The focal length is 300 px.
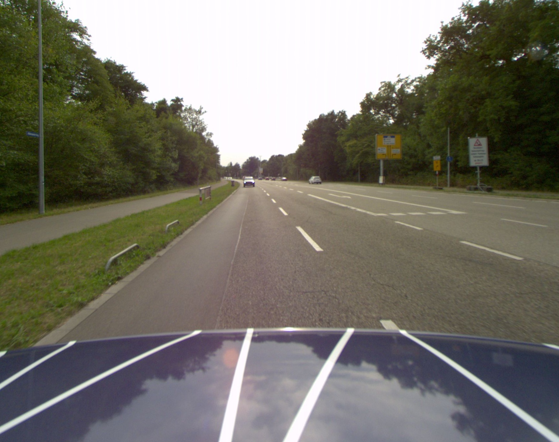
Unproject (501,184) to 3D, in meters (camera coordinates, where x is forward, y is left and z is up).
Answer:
(26.64, -18.47, 3.27)

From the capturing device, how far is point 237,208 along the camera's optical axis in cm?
1590

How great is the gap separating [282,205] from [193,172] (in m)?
30.7

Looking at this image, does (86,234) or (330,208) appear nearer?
(86,234)

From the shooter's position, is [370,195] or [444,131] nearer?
[370,195]

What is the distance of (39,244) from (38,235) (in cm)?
133

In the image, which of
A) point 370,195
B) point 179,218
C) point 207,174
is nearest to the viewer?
point 179,218

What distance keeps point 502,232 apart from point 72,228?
1268 centimetres

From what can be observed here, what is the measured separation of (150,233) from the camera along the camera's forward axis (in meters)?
8.89

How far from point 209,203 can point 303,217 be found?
27.0 feet

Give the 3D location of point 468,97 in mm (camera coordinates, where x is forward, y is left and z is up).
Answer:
(24650, -15321, 10104)

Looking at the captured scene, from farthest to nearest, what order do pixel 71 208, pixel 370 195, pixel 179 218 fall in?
pixel 370 195 > pixel 71 208 > pixel 179 218

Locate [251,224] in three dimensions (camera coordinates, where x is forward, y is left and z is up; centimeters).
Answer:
(1087, 106, -8)

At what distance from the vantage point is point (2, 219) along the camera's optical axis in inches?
397

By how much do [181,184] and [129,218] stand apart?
28.1m

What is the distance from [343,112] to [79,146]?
2918 inches

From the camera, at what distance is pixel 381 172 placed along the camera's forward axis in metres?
51.9

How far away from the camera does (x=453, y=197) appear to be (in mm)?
20271

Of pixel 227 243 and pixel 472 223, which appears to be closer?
pixel 227 243

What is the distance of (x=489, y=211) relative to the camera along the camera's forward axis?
1329cm

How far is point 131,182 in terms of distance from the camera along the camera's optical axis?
759 inches

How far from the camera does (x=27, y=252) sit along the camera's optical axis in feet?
20.9

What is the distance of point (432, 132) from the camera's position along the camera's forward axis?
40.1 metres
